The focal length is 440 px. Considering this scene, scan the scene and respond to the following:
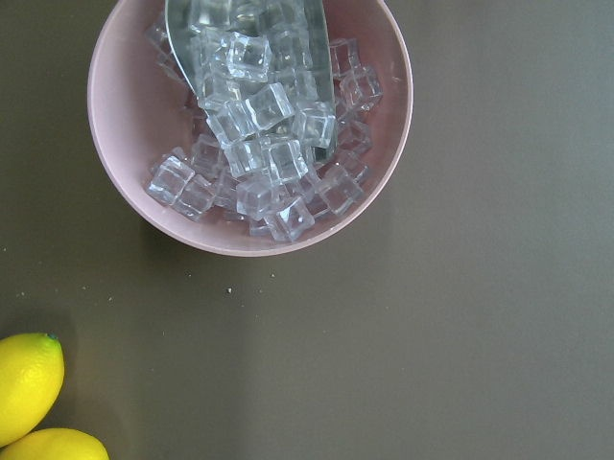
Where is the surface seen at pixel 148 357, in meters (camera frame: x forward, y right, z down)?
(0.365, -0.132, 0.107)

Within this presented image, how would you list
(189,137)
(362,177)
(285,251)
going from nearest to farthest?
(285,251), (362,177), (189,137)

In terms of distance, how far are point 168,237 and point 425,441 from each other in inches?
10.59

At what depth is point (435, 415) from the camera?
0.362 metres

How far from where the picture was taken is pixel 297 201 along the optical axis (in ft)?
0.935

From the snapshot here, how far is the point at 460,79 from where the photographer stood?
36.8cm

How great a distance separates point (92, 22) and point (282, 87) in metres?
0.213

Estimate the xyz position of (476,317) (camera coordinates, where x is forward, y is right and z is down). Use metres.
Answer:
(0.363, 0.138, 0.073)

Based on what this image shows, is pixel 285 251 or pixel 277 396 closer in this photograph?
pixel 285 251

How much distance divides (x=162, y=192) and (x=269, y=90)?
0.099 metres

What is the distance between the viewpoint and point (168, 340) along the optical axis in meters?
0.365

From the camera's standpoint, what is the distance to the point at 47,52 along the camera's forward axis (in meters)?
0.373

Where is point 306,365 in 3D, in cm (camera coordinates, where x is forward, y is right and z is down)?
(36.3, -0.1, 11.2)

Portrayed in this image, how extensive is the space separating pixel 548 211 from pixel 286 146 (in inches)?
9.14

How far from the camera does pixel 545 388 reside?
36.1 cm

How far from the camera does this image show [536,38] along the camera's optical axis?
369 mm

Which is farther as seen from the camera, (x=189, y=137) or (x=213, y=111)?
(x=189, y=137)

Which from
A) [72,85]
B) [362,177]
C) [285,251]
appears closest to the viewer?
[285,251]

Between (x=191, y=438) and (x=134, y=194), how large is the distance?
0.696 ft

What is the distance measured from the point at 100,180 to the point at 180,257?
9.3 cm

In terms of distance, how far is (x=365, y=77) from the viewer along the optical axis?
312 millimetres

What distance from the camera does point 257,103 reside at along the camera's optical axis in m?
0.275

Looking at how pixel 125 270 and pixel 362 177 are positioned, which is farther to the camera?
pixel 125 270
